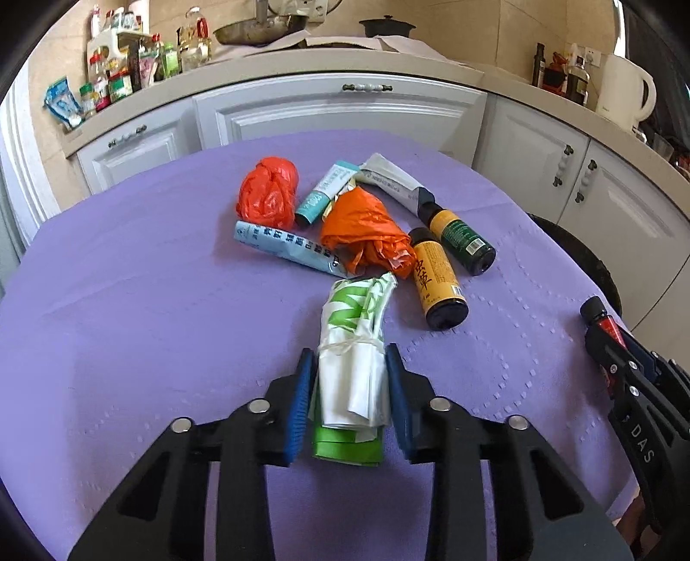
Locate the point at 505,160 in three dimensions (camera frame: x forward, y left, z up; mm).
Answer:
(615, -464, 382)

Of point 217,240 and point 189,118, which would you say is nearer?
point 217,240

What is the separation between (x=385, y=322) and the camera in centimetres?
14.1

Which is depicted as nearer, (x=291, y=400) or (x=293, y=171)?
(x=291, y=400)

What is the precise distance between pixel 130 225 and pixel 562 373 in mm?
404

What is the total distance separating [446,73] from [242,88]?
0.526 m

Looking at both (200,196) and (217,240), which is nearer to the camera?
(217,240)

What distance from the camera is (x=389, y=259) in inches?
5.75

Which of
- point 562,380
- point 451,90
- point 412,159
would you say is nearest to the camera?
point 562,380

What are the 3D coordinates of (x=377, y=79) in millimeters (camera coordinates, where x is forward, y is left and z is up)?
(469, -67, 487)

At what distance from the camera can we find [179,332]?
13.2 cm

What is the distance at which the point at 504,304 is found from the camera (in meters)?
0.149

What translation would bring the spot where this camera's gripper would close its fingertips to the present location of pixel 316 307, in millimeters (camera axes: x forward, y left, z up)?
(16, 18, 25)

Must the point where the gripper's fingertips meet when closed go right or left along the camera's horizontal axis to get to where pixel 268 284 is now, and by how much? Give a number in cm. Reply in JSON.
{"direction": "left", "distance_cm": 4.9}

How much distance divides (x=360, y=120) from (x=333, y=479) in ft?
2.185

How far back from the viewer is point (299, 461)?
9.3cm

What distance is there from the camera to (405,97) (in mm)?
521

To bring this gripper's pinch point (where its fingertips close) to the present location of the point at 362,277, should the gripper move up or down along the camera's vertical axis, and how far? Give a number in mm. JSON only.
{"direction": "up", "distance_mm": 42}

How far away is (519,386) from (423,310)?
0.069 metres

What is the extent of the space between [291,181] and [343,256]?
0.093 m

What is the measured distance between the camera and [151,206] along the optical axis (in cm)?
23.8

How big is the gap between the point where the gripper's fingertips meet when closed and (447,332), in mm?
56

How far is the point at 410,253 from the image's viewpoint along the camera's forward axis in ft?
0.495

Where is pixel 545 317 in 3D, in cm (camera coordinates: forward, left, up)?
(14.0, -13.1, -1.9)

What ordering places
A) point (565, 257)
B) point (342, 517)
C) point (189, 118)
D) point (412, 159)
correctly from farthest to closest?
1. point (189, 118)
2. point (412, 159)
3. point (565, 257)
4. point (342, 517)

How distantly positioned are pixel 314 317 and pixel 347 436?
6.9 cm

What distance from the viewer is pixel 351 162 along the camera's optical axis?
0.290m
